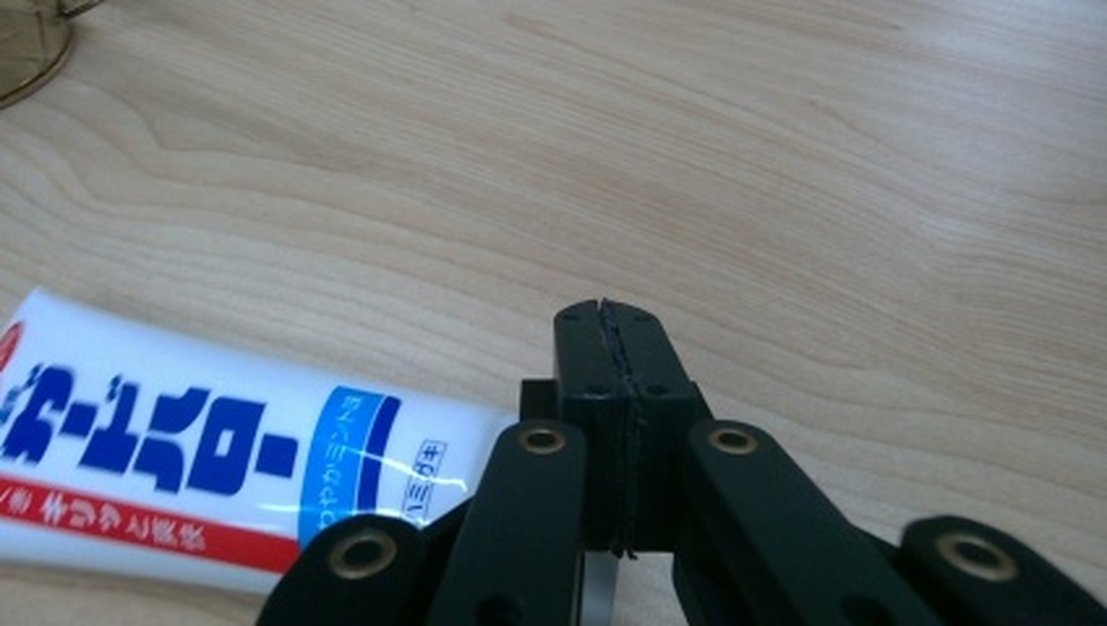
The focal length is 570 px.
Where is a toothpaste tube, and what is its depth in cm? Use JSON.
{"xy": [194, 449], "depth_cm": 11.1}
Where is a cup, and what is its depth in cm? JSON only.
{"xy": [35, 29], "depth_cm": 18.8}
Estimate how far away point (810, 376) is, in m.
0.147
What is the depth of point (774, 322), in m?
0.155
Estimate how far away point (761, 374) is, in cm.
14.7
